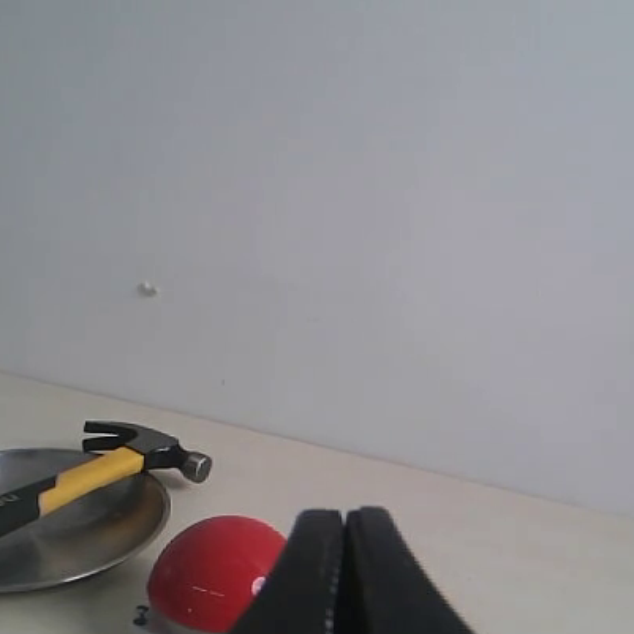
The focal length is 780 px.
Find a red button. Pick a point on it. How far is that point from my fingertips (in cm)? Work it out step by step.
Where the fingertips would meet: pixel (346, 567), depth ≈ 12.0 cm
Red button: pixel (206, 577), depth ≈ 43.2 cm
Ahead = object depth − fingertip depth = 43.2 − 12.0 = 31.2 cm
Right of the fingertips ≈ -7.3 cm
Down from the fingertips ≈ 9.3 cm
Total distance = √(ahead² + right² + down²) = √(31.2² + (-7.3)² + 9.3²) = 33.4 cm
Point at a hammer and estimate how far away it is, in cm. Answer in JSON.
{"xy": [139, 449], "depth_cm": 61.8}
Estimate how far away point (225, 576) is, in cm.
43.0
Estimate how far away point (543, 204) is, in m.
0.638
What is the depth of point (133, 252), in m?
0.776
